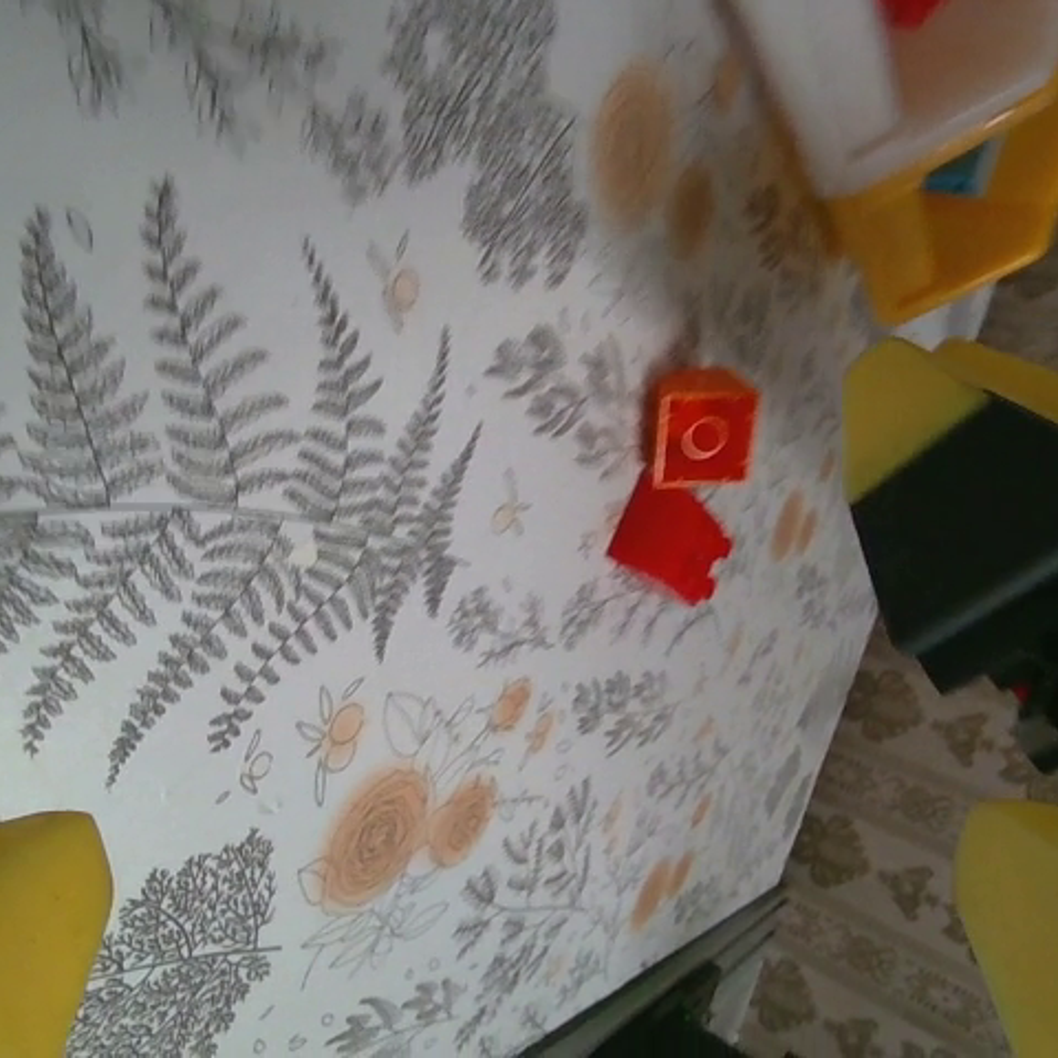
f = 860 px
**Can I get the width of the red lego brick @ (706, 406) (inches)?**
1.3 in

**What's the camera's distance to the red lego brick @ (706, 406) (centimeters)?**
27.3 cm

